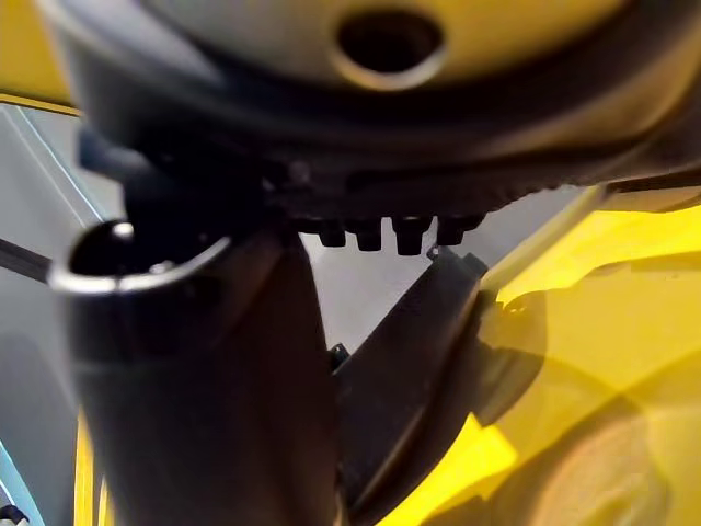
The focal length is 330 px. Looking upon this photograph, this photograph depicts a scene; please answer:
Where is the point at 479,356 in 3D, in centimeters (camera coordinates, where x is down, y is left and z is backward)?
(3.4, -4.6, -12.5)

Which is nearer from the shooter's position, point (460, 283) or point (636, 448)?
point (636, 448)

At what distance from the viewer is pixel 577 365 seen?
0.103 m

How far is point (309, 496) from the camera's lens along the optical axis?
0.232 ft

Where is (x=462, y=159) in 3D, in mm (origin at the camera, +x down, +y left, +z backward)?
(-20, -19, -60)

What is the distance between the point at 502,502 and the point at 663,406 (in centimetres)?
5.3

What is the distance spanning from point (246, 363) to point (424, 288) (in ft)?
0.330

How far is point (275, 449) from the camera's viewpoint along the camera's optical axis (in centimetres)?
6.2

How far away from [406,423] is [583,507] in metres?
0.052

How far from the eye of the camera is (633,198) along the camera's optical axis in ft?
0.368

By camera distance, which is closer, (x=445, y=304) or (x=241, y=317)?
(x=241, y=317)

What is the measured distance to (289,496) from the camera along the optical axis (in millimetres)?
66

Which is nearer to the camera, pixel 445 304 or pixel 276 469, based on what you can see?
pixel 276 469

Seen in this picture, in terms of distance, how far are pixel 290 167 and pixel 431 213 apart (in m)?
0.031

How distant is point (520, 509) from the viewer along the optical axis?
3.73 inches

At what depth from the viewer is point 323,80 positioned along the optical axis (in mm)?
52

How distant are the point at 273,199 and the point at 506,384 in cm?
9.9

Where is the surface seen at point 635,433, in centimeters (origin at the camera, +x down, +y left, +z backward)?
(4.9, -8.2, -9.6)

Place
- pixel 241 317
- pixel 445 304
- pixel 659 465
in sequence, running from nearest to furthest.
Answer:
pixel 241 317 → pixel 659 465 → pixel 445 304

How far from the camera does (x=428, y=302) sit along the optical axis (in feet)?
0.453

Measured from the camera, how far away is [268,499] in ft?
0.208

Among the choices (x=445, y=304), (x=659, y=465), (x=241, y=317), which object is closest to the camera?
(x=241, y=317)

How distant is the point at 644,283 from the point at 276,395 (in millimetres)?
109
